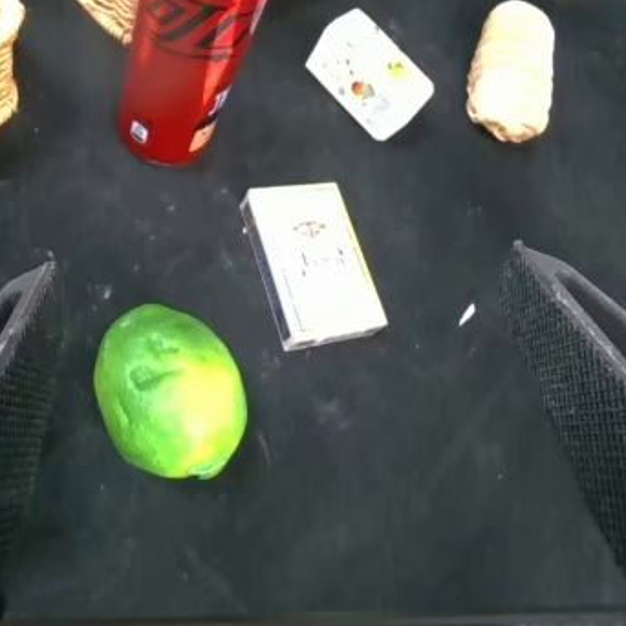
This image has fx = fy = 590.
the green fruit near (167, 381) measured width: 6.1 centimetres
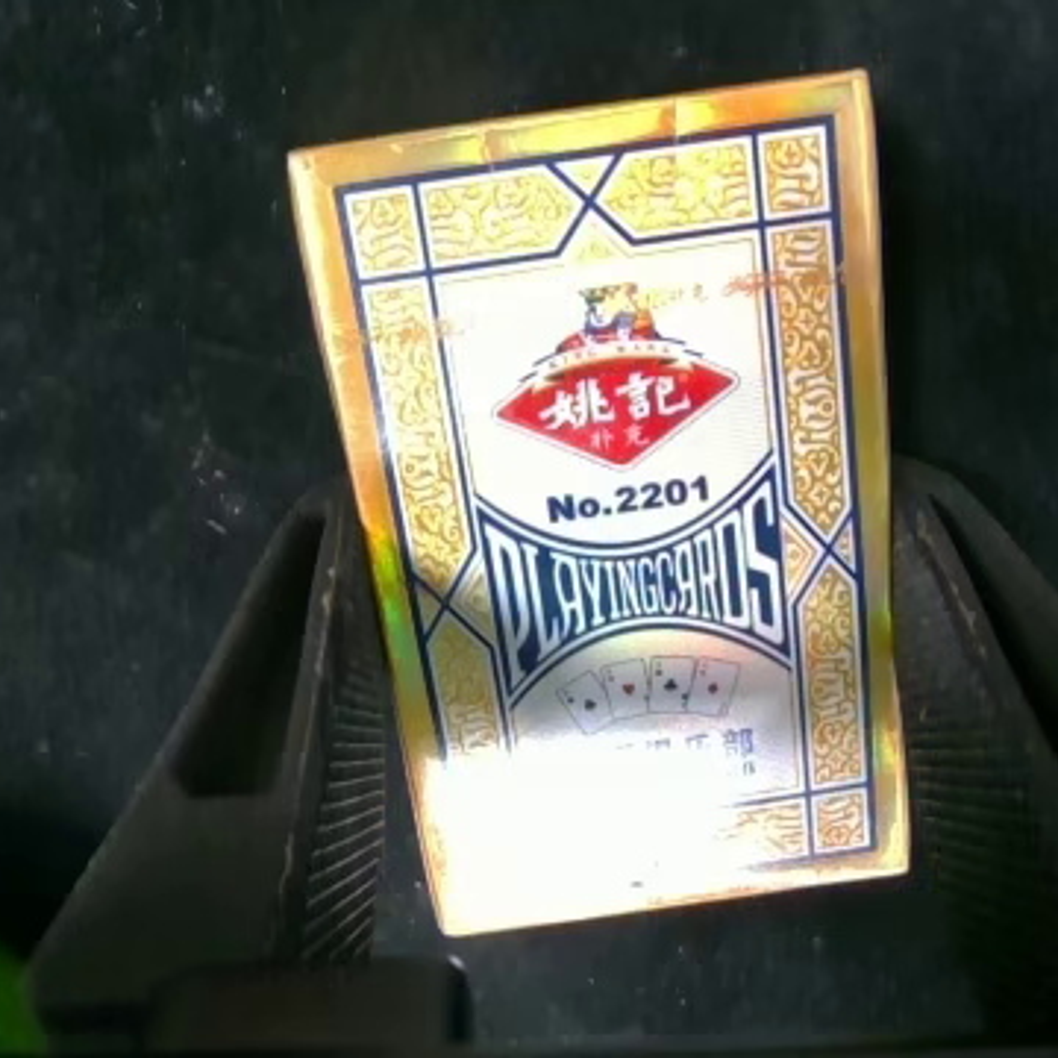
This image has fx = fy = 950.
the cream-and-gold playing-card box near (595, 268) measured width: 6.2 centimetres
